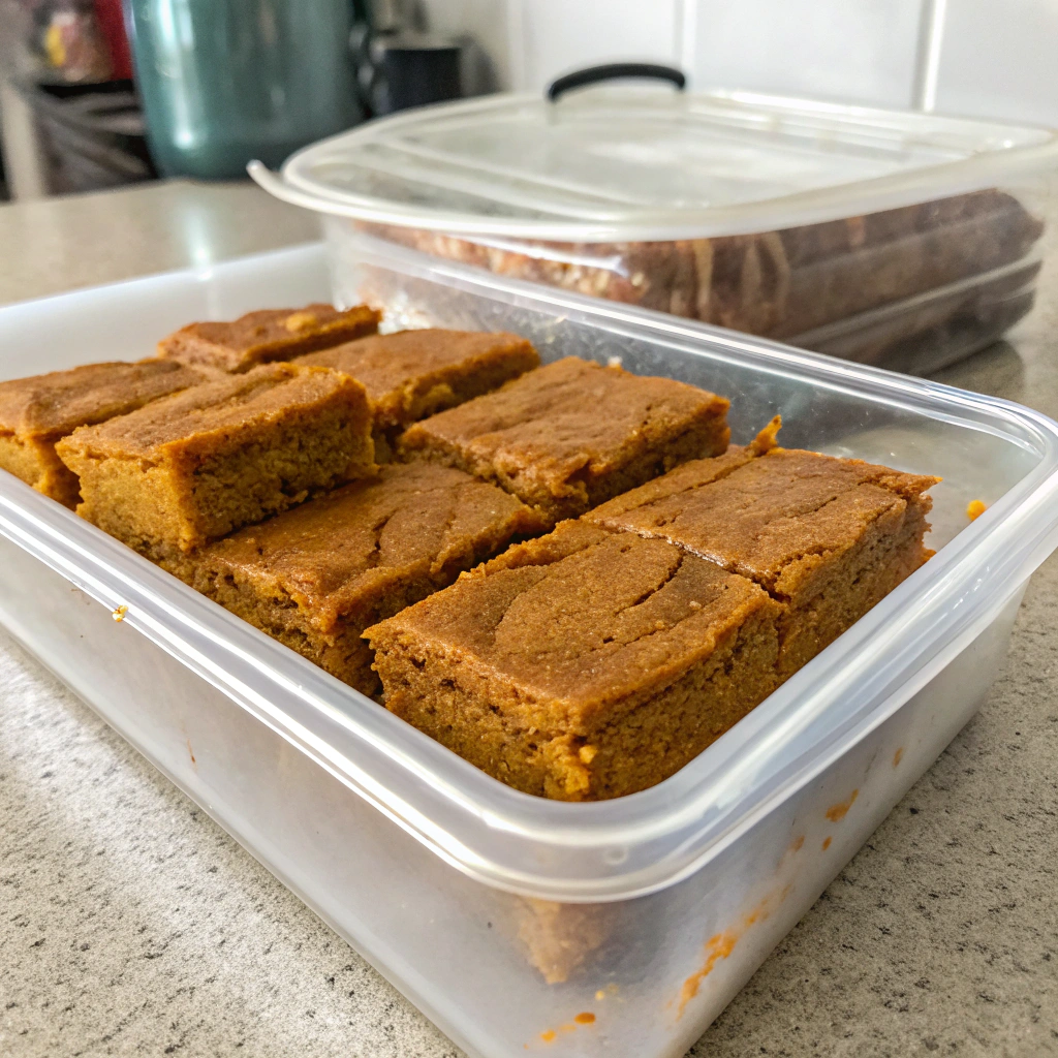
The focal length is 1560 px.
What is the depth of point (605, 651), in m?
0.254
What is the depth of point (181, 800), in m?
0.295
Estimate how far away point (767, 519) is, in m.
0.295
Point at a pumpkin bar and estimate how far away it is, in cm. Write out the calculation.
Pixel: (581, 662)
Opposite edges: (384, 678), (778, 644)
Span in pixels = √((778 − 384)² + (678 − 644)²) = 395 px
Physical span ≈ 6.6 cm
Depth = focal length × physical span / span in pixels = 1560 × 6.6 / 395 = 26.1 cm
